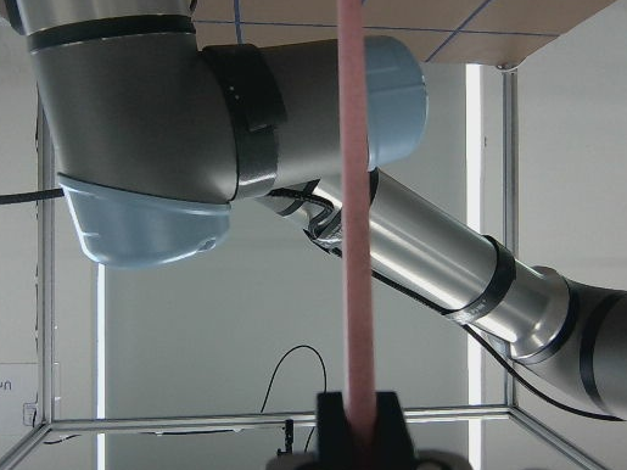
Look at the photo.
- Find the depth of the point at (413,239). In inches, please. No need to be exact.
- about 18 inches
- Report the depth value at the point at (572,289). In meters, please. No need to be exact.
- about 0.53 meters
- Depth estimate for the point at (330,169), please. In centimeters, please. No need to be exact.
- about 32 centimeters
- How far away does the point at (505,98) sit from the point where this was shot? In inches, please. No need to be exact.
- about 57 inches
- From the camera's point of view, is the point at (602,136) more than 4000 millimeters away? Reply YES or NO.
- NO
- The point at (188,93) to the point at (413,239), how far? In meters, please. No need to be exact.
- about 0.25 meters
